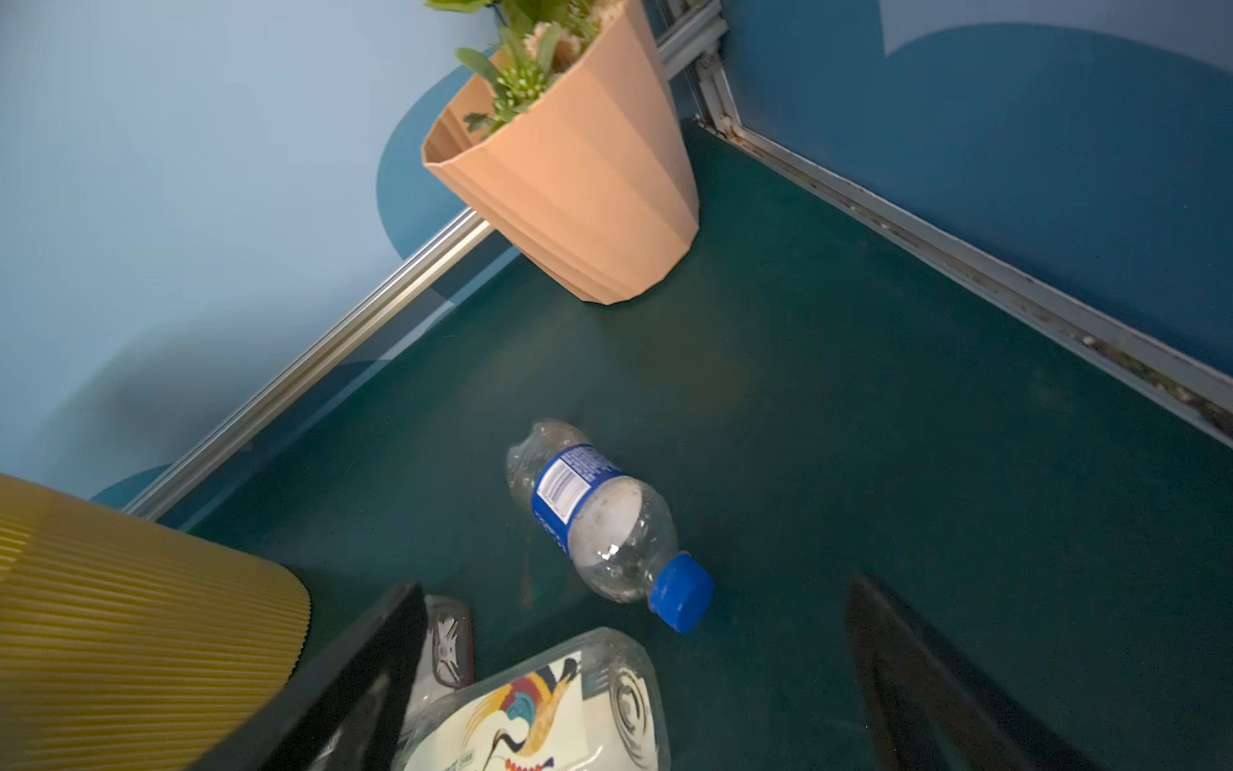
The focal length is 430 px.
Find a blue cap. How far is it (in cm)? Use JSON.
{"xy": [682, 590], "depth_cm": 20.9}
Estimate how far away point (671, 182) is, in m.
0.34
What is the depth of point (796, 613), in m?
0.22
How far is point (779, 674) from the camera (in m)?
0.21
